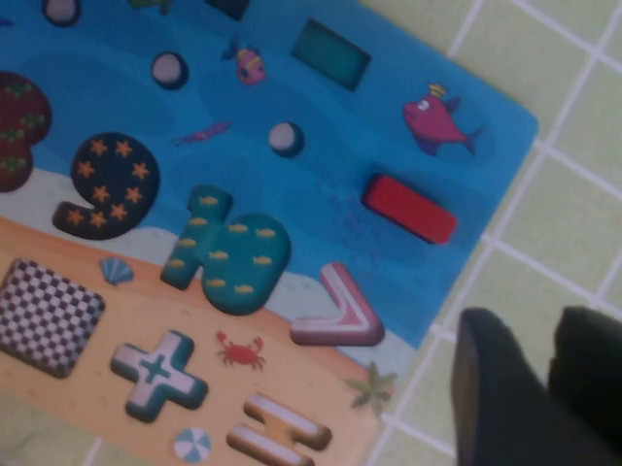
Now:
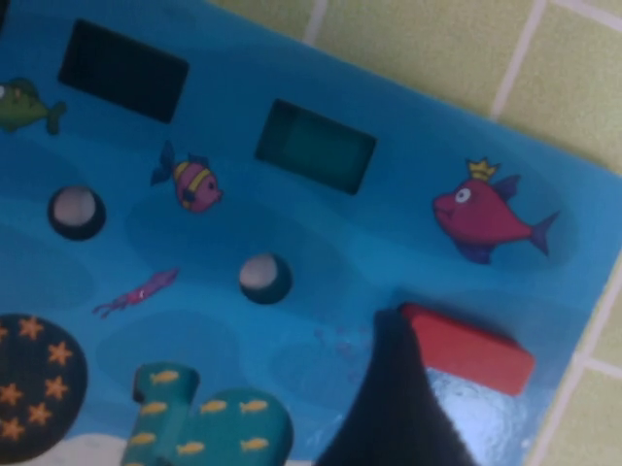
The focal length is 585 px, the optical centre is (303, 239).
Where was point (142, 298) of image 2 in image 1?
[203, 138]
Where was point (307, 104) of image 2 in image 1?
[332, 28]
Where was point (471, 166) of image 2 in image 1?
[430, 86]
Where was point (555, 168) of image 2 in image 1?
[486, 99]
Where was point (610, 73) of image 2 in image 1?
[529, 42]
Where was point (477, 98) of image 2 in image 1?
[442, 44]
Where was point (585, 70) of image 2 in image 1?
[513, 37]
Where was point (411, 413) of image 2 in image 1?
on the gripper
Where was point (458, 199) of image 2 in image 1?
[420, 107]
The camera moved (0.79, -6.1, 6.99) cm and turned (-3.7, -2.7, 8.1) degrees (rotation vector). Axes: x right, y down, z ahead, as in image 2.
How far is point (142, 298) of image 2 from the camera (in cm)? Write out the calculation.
Match in image 1: (203, 138)
Lens distortion: small
Without the rotation = (203, 138) rotated by (3.7, 2.7, -8.1) degrees = (214, 113)
Shift in y = 113 - 298 = -185 px
Pixels from centre = 113 - 239 = -126 px
Depth = (focal length × move down - pixels from centre × move ahead) / shift = (585 × (-6.1) - (-126) × 6.99) / (-185) = (-3568.5 - (-880.74)) / (-185) = -2687.76 / (-185) = 14.5 cm
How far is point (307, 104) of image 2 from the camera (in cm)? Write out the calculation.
Match in image 1: (332, 28)
Lens distortion: small
Without the rotation = (332, 28) rotated by (3.7, 2.7, -8.1) degrees = (327, -20)
Shift in y = -20 - 104 = -124 px
Pixels from centre = -20 - 239 = -259 px
Depth = (focal length × move down - pixels from centre × move ahead) / shift = (585 × (-6.1) - (-259) × 6.99) / (-124) = (-3568.5 - (-1810.41)) / (-124) = -1758.09 / (-124) = 14.2 cm
